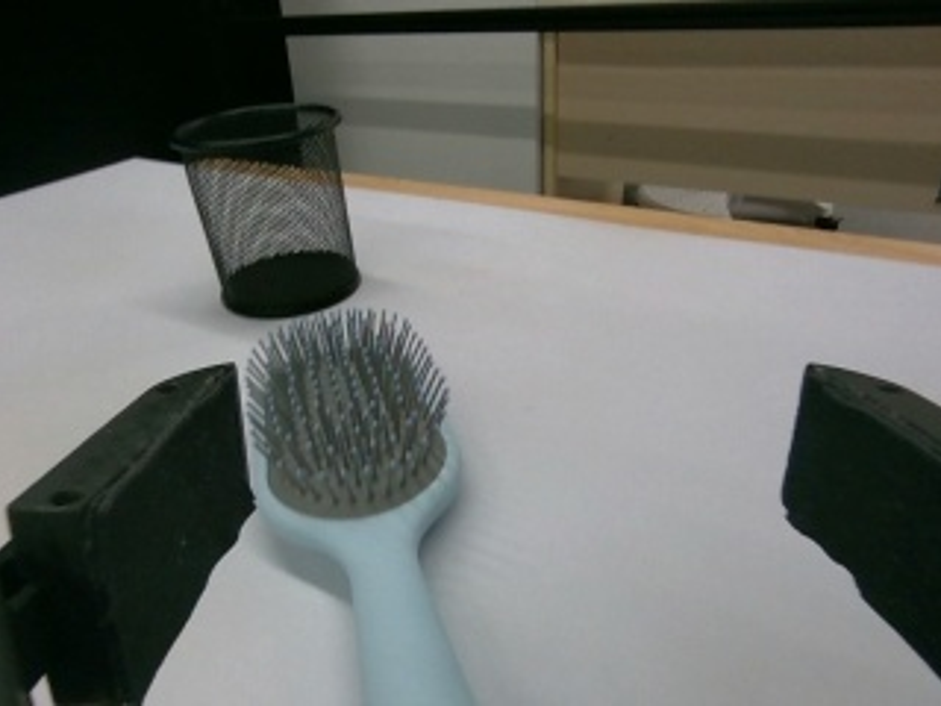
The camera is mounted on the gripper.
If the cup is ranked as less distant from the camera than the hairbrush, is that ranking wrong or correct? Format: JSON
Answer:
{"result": "wrong"}
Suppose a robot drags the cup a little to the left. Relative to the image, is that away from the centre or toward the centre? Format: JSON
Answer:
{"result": "away from the centre"}
